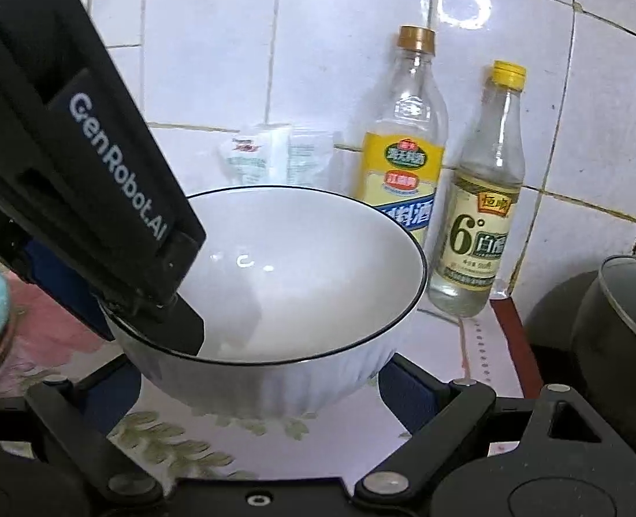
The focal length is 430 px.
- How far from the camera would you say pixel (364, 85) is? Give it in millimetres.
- It's roughly 400 millimeters from the lens.
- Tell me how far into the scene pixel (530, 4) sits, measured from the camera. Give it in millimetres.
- It's 333 millimeters away.
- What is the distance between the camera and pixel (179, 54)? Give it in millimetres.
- 409 millimeters, roughly.
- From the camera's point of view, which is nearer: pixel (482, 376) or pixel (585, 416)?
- Pixel (585, 416), I think.
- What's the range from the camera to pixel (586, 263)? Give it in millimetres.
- Roughly 433 millimeters from the viewpoint.
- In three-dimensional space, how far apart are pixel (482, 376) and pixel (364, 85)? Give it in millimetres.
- Somewhere around 290 millimeters.
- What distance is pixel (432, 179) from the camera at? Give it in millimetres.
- It's roughly 373 millimeters from the lens.
